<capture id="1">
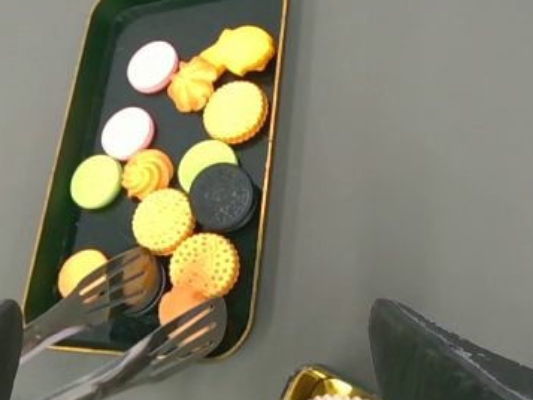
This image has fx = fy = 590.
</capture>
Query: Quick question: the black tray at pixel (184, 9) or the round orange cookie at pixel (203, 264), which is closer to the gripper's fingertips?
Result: round orange cookie
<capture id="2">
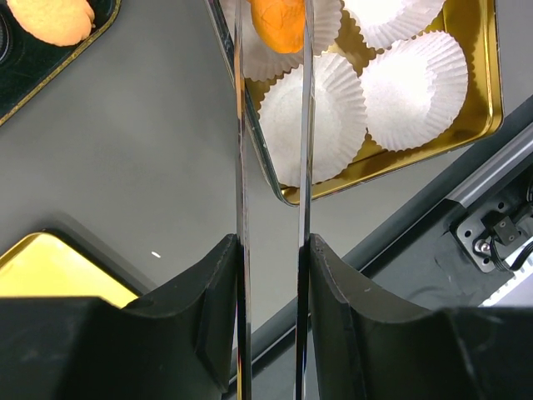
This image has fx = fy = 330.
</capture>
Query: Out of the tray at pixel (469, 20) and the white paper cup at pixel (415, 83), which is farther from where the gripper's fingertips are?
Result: tray
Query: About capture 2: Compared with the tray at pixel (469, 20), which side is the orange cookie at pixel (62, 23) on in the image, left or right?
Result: left
